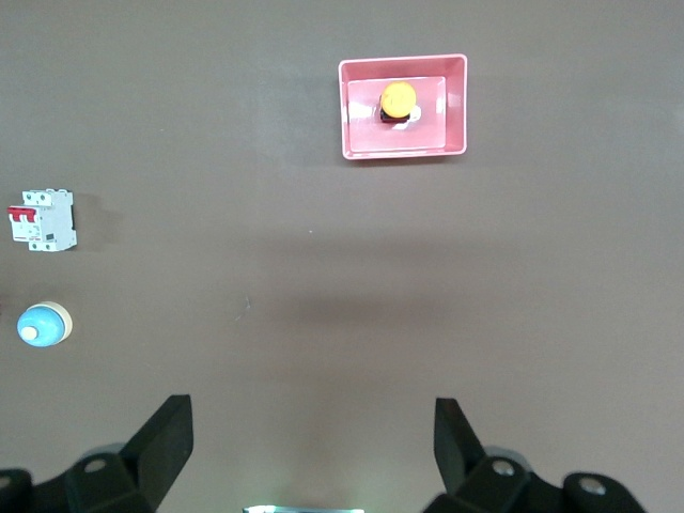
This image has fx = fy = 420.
From the image, the width of the yellow cap at (398, 100) is estimated at 1.4 inches.
In camera coordinates, the yellow cap at (398, 100) has a depth of 18.0 inches.
